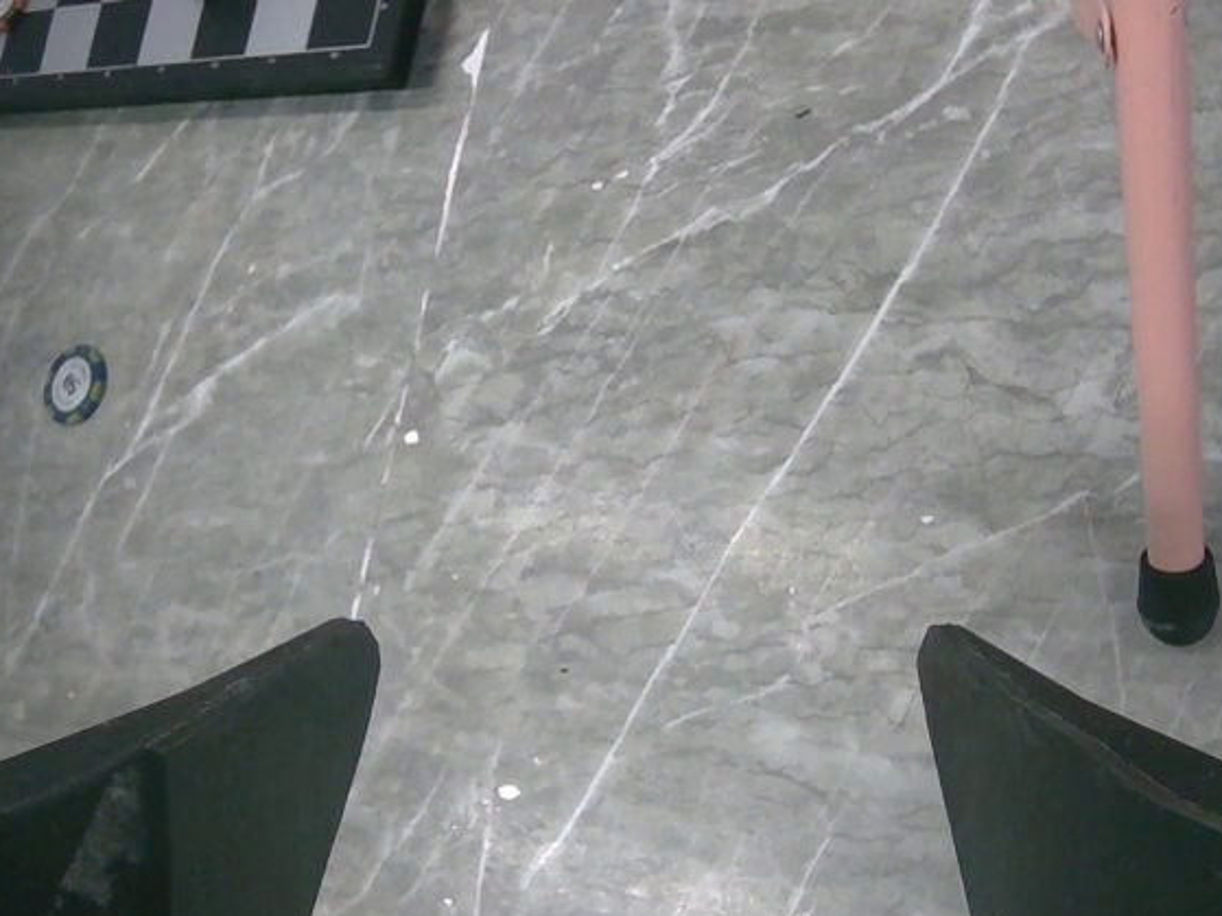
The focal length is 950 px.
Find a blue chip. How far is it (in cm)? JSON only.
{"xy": [77, 372], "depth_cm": 45.4}
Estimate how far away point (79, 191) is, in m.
0.48
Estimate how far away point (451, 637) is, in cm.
35.4
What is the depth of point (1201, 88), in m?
0.28
